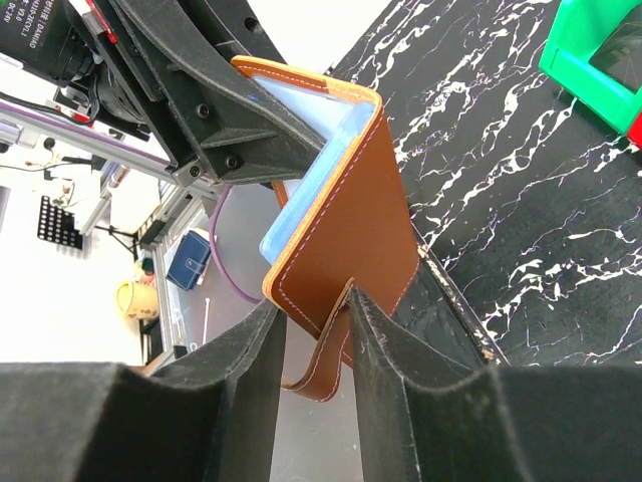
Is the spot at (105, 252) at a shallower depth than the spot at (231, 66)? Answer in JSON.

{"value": false}

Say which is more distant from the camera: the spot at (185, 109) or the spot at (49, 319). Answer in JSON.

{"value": "spot at (49, 319)"}

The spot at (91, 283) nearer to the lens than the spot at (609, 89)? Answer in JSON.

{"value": false}

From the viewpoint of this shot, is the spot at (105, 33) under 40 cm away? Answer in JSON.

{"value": true}

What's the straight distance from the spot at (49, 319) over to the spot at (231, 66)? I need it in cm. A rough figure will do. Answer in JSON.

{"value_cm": 251}

